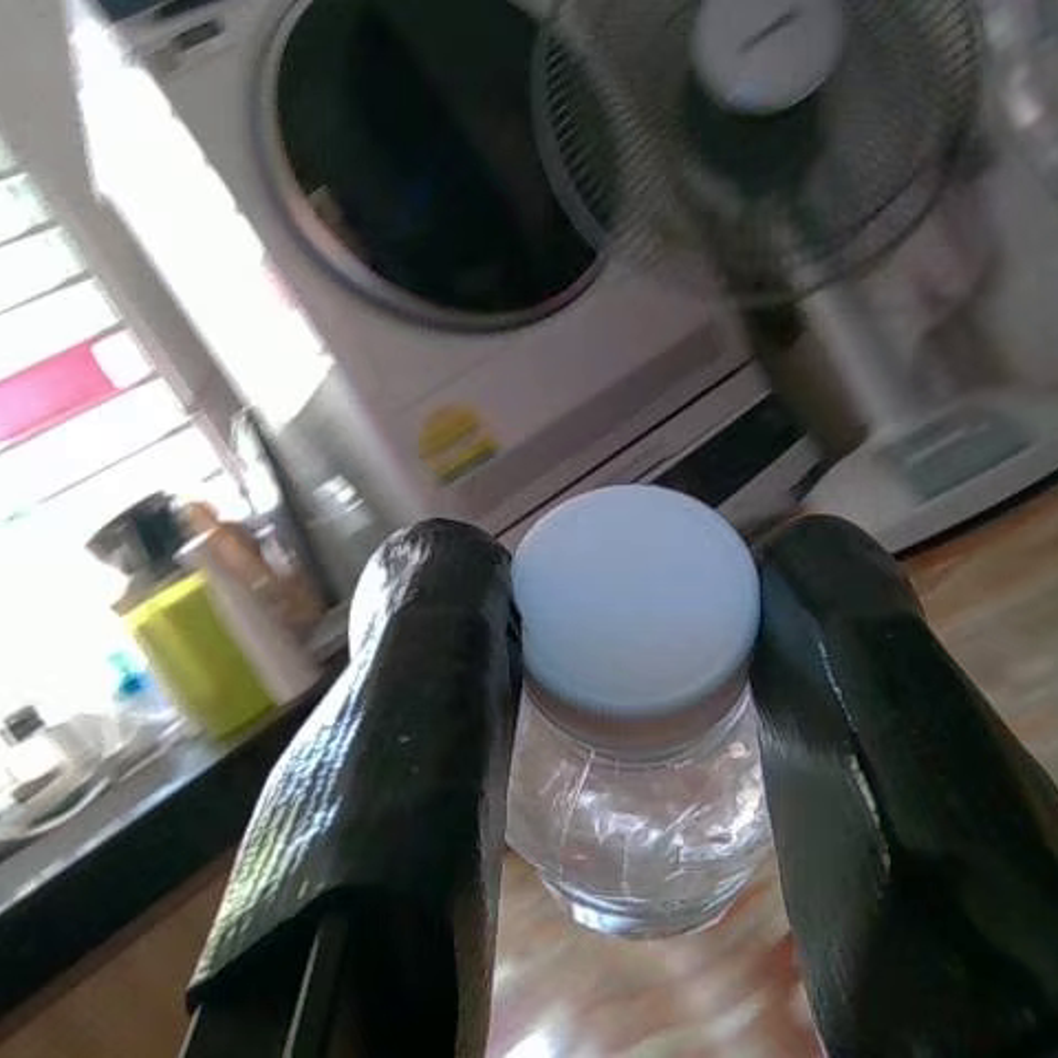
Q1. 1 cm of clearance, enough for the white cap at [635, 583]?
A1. no

